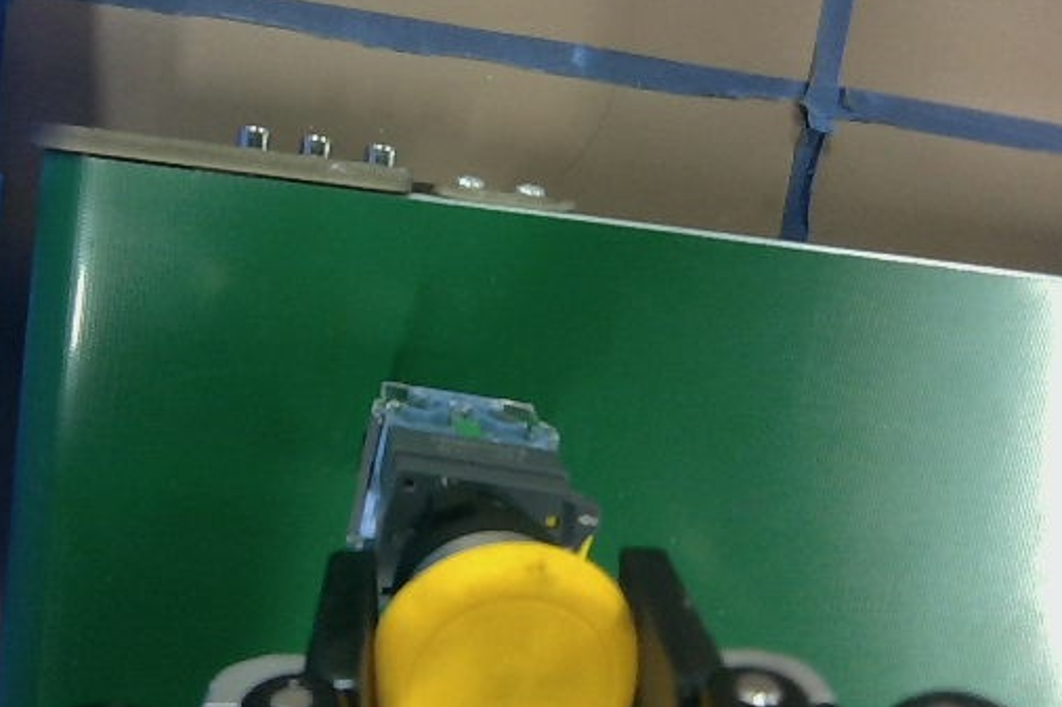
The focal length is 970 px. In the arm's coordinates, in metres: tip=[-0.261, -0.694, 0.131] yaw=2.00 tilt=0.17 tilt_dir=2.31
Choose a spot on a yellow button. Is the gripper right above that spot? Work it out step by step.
Yellow button: pixel (504, 657)
Where the gripper would land: (494, 612)
Error right in the picture ≈ -0.006 m
Error up in the picture ≈ 0.008 m, ignoring height (the point only appears below the landing spot because of the viewpoint)
Picture right, in the arm's axes = (cos(yaw), sin(yaw)) = (cos(2.00), sin(2.00)) = (-0.416, 0.909)
Picture up, in the arm's axes = (-sin(yaw), cos(yaw)) = (-0.909, -0.416)
Move = error right × picture right + error up × picture up = -0.006 × (-0.416, 0.909) + 0.008 × (-0.909, -0.416) = (-0.005, -0.009) m
New position = tip + move = (-0.261, -0.694) + (-0.005, -0.009) = (-0.266, -0.703) m
Length of the move = √((-0.005)² + (-0.009)²) = 0.010 m
Lined up (within 0.02 m)? 0.010 < 0.02, so yes
